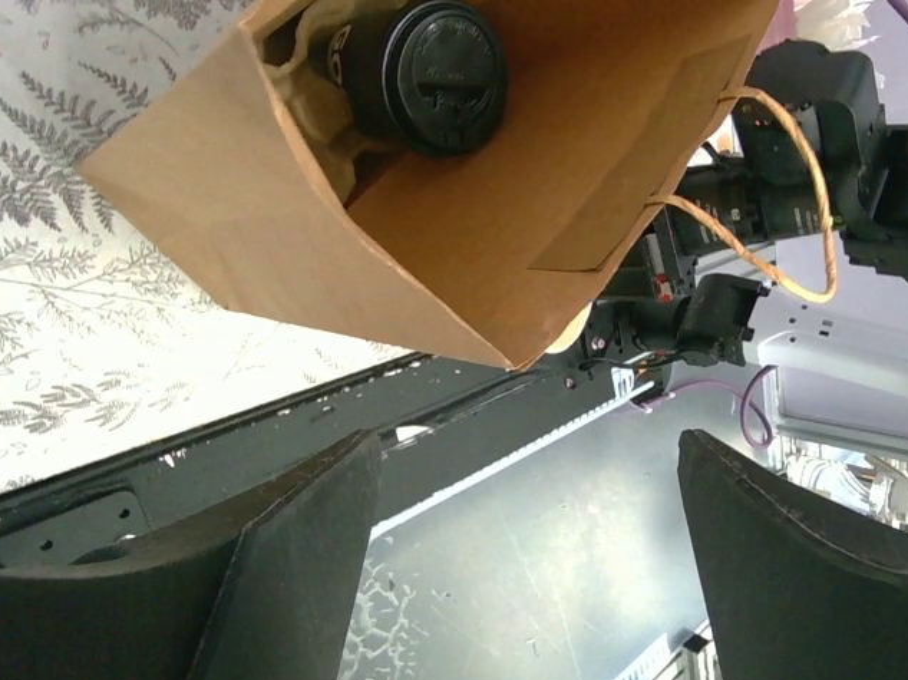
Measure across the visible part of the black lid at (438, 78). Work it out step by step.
Physical size ≈ 7.7 cm
Opposite edges: (383, 78), (507, 78)
Size in pixels = 507 - 383 = 124 px
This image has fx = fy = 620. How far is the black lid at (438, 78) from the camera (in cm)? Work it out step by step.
Depth = focal length * physical size / size in pixels = 620 * 7.7 / 124 = 38.5 cm
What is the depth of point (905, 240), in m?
0.334
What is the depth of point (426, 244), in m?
0.339
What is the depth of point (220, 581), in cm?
7.1
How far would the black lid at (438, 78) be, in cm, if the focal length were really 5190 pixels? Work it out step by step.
Depth = focal length * physical size / size in pixels = 5190 * 7.7 / 124 = 322.3 cm
